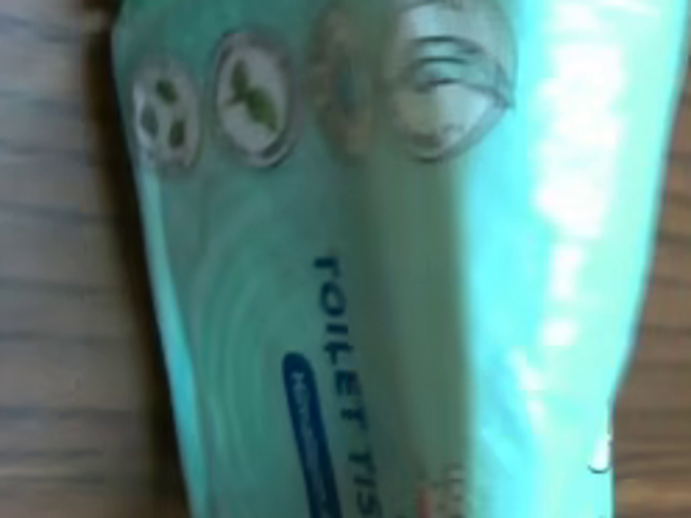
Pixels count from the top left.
Input: please estimate depth for pixel [466, 224]
Reply in plain English.
Output: Pixel [466, 224] sits about 0.073 meters away.
Input: Please tell me the depth of pixel [374, 246] as seen from the camera. Reply in plain English.
Output: Its depth is about 0.081 meters.
Input: please estimate depth for pixel [391, 235]
Reply in plain English.
Output: 0.079 meters or so.
